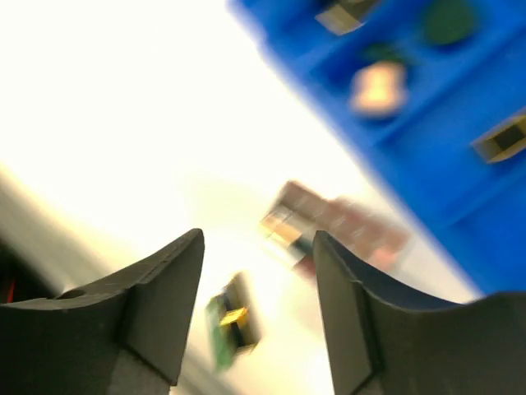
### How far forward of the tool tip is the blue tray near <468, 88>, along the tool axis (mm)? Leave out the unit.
178

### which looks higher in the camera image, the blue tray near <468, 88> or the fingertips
the blue tray near <468, 88>

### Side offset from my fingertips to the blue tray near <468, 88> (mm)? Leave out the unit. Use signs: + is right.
183

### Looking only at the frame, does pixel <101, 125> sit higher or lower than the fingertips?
higher

